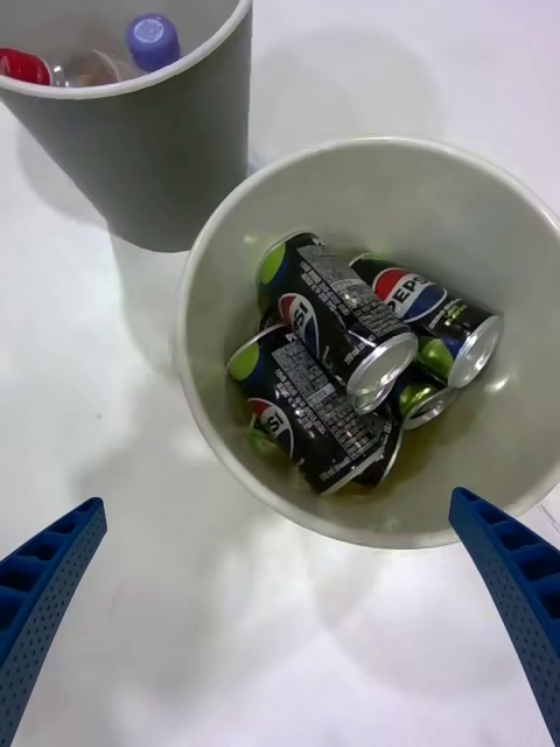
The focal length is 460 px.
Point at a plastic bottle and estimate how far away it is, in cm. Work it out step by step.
Location: (152, 41)
Opposite edges: (130, 51), (176, 31)
Apparent size = √((176 − 130)² + (51 − 31)²) = 50 px
True size ≈ 4.1 cm
Depth = focal length × true size / apparent size = 460 × 4.1 / 50 = 37.7 cm
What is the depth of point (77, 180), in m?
0.368
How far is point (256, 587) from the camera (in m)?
0.402
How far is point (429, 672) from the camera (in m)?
0.391
